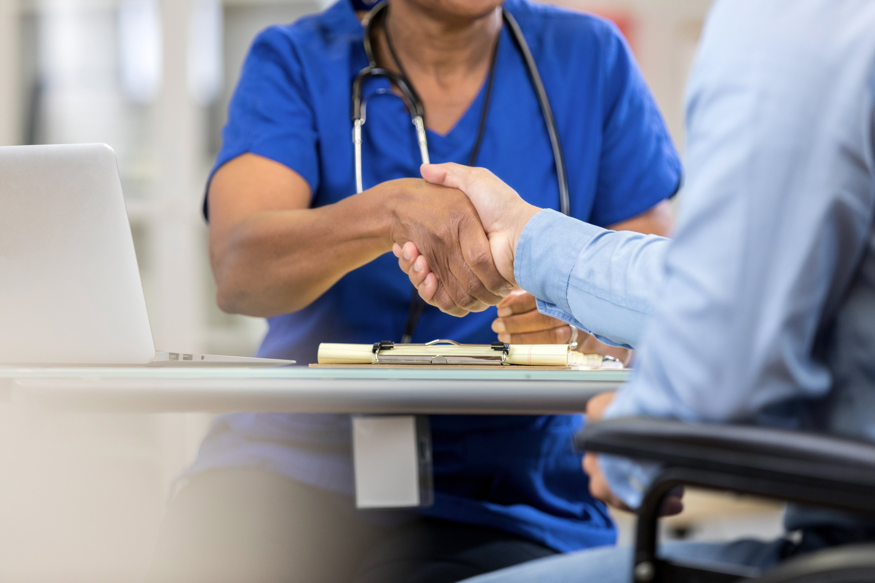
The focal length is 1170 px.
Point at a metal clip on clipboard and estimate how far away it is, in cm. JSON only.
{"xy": [439, 354], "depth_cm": 88.1}
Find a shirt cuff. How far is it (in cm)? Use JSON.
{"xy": [550, 255], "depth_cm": 86.2}
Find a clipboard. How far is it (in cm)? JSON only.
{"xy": [460, 355], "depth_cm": 89.4}
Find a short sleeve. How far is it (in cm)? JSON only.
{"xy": [630, 141], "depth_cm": 124.2}
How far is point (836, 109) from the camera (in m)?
0.61
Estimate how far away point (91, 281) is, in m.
0.87
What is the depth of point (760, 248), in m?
0.61
